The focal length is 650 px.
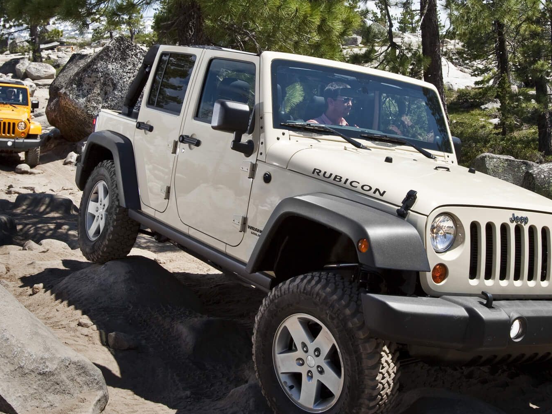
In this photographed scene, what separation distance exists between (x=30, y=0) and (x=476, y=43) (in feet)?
54.1

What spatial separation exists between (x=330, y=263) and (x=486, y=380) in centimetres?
140

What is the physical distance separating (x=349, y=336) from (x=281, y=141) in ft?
4.65

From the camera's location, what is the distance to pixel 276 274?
397cm

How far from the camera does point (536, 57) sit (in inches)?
804

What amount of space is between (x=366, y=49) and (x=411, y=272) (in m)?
10.3

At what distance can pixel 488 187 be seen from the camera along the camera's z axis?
3724mm

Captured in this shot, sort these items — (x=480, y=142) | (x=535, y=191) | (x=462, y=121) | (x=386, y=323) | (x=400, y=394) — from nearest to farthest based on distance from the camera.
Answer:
(x=386, y=323)
(x=400, y=394)
(x=535, y=191)
(x=480, y=142)
(x=462, y=121)

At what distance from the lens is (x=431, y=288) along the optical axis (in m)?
3.22

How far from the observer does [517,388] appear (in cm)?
425

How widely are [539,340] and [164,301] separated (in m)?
3.25

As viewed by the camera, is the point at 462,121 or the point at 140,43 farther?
the point at 140,43

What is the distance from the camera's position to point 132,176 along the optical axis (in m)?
5.70

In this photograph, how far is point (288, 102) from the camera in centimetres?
429

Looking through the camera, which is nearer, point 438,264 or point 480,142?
point 438,264

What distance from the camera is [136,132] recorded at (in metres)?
5.79

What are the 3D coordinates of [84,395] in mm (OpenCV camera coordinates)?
(-1122, 1105, 3860)

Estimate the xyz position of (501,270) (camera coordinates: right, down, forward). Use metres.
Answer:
(1.18, 0.33, 3.39)

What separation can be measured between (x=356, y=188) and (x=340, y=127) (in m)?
0.95

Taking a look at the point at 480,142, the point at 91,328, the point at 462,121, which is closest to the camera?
the point at 91,328

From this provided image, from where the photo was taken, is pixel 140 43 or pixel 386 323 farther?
pixel 140 43

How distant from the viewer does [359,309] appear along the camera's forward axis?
126 inches

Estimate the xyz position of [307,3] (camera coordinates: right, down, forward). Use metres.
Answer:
(0.43, -2.83, 8.97)
